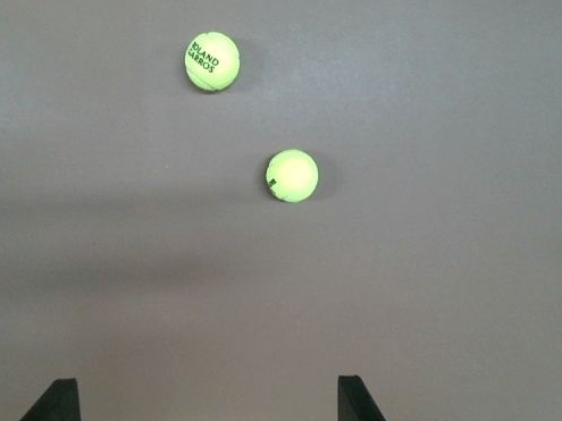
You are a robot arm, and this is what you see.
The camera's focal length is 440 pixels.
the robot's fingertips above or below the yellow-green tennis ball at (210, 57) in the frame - below
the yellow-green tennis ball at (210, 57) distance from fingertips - 43.9 centimetres
